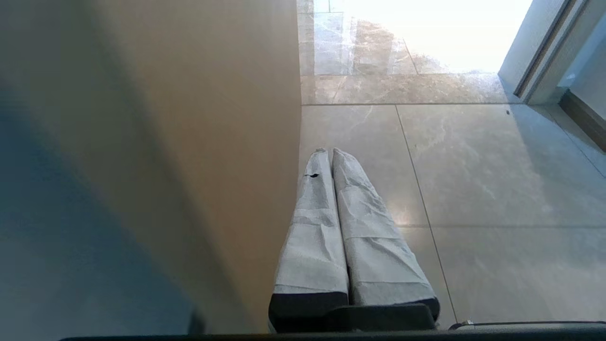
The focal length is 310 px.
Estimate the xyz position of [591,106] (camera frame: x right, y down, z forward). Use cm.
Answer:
(107.9, -25.4, 114.3)

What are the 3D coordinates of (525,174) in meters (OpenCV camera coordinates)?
(0.746, -0.001, 1.025)

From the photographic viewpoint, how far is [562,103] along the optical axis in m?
1.257

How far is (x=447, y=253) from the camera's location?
0.839 meters

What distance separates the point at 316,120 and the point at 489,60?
3.289 ft

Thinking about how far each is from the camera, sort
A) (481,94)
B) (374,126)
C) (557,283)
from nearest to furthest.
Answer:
(557,283) → (374,126) → (481,94)

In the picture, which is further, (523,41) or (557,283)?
(523,41)

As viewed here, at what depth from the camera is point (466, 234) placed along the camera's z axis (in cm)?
87.6

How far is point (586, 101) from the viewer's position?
1.160m

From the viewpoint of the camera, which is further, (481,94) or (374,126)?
(481,94)

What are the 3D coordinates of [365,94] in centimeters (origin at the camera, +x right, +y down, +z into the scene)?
(27.8, -36.0, 137.6)

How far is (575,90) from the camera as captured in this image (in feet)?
3.956

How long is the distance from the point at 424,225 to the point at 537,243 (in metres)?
0.303

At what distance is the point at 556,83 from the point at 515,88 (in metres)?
0.143

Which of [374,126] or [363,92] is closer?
[374,126]

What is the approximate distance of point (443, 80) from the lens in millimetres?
1434

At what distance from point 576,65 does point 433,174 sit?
0.751 meters

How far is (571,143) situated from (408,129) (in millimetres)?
580

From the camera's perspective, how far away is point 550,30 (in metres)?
1.127

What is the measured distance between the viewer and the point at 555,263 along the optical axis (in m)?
0.809

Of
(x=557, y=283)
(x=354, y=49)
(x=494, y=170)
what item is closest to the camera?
(x=557, y=283)

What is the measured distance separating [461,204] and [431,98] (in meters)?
0.580

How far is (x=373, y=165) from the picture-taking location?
1.075 metres
